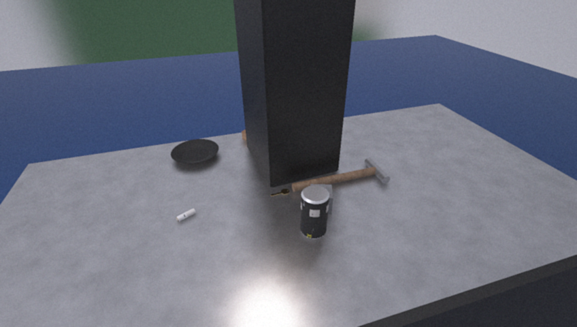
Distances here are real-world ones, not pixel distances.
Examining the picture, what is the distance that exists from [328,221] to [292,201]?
122 mm

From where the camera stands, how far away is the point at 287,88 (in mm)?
782

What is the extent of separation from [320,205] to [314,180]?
0.223 m

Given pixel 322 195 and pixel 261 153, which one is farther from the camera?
pixel 261 153

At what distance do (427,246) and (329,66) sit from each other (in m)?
0.505

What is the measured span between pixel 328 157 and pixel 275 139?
196 mm

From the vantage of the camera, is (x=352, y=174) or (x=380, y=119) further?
(x=380, y=119)

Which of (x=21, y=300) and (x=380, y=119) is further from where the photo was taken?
(x=380, y=119)

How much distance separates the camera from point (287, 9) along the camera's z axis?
68.2cm

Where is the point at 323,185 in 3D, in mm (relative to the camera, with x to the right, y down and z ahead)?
(96, 61, 850)

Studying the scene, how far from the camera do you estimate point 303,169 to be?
94.6cm

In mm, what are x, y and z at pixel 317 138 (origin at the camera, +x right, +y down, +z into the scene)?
(84, -72, 904)

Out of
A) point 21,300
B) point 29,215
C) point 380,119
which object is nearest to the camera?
point 21,300

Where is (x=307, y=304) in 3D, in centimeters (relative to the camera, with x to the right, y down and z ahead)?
(3.9, 28.4, 62.4)

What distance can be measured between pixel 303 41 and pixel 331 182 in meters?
0.411

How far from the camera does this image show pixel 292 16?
69.3cm

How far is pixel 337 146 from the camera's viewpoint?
951mm

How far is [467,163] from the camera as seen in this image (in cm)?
103.9

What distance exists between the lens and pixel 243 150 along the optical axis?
3.662ft

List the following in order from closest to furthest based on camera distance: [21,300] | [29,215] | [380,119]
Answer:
[21,300], [29,215], [380,119]

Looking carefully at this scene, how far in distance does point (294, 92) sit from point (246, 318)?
1.738 feet

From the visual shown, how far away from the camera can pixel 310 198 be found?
70.8 cm

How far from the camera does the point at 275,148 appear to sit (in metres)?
0.864
